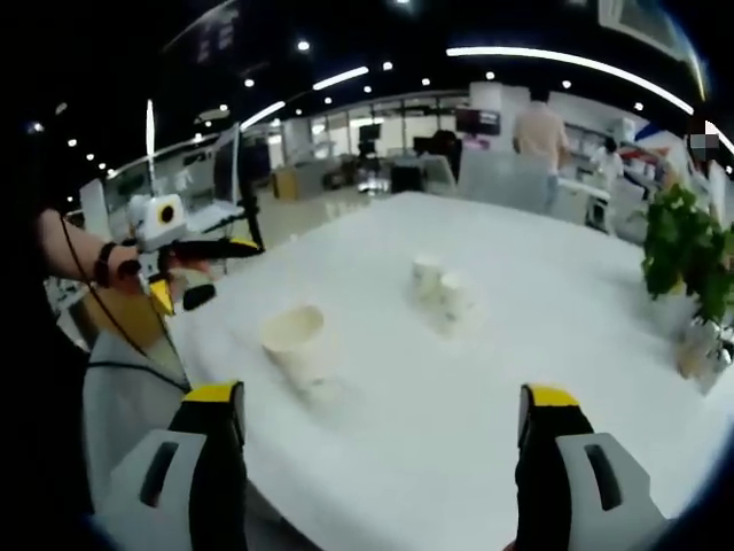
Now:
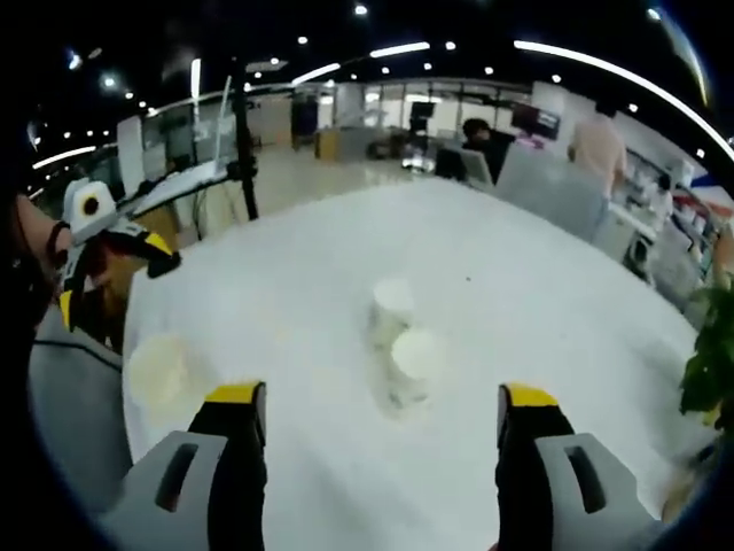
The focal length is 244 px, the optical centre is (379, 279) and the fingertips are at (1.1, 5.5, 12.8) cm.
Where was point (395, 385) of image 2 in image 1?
[447, 306]
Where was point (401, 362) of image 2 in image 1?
[450, 282]
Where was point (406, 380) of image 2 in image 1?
[457, 294]
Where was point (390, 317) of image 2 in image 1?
[430, 272]
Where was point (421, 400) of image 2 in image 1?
[468, 307]
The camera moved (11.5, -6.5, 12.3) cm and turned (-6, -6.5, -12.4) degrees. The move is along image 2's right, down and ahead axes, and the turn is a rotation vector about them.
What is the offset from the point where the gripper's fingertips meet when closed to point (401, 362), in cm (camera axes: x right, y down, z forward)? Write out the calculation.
In image 1: (450, 282)
Lens distortion: small
Corrected for the turn = (450, 282) rotated by (6, 6.5, 12.4) degrees = (481, 275)
Disparity in y = 275 - 362 = -87 px
Pixels from centre = 275 - 279 = -4 px
Depth = (focal length × move down - pixels from centre × move ahead) / disparity = (244 × (-6.5) - (-4) × 12.3) / (-87) = (-1586 - (-49.2)) / (-87) = -1536.8 / (-87) = 17.7 cm
Right of the camera ≈ 1.7 cm
Down from the camera ≈ 6.2 cm
From the fingertips = (right, down, depth) - fingertips = (1.7, 6.2, 17.7) - (1.1, 5.5, 12.8) = (0.6, 0.7, 4.9) cm
If I closed now, would that point be between the fingertips? no
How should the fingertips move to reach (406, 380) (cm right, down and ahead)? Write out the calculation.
In image 1: (457, 294)
Lens distortion: small
Corrected for the turn = (457, 294) rotated by (6, 6.5, 12.4) degrees = (486, 289)
Disparity in y = 289 - 380 = -91 px
Pixels from centre = 289 - 279 = 10 px
Depth = (focal length × move down - pixels from centre × move ahead) / disparity = (244 × (-6.5) - 10 × 12.3) / (-91) = (-1586 - 123) / (-91) = -1709 / (-91) = 18.8 cm
Right of the camera ≈ 2.2 cm
Down from the camera ≈ 8.3 cm
From the fingertips = (right, down, depth) - fingertips = (2.2, 8.3, 18.8) - (1.1, 5.5, 12.8) = (1.1, 2.8, 6.0) cm
If I closed now, would that point be between the fingertips? no
